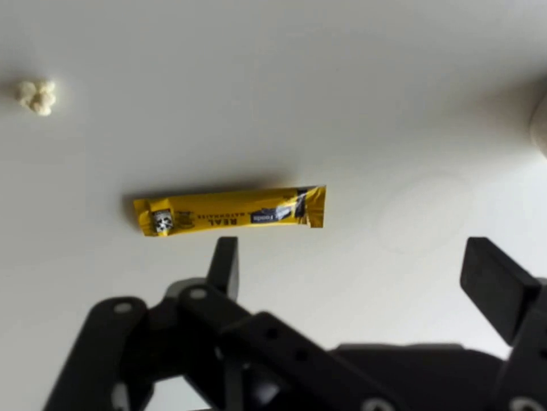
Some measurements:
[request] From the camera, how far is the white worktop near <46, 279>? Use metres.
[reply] 0.260 m
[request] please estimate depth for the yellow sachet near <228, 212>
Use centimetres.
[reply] 23.6 cm
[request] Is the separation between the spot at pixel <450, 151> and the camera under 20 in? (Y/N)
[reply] Y
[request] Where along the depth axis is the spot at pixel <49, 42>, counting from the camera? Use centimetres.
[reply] 18.1 cm
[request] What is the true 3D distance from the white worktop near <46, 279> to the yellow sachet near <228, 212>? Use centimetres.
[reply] 12.6 cm
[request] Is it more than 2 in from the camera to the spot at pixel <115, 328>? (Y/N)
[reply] Y
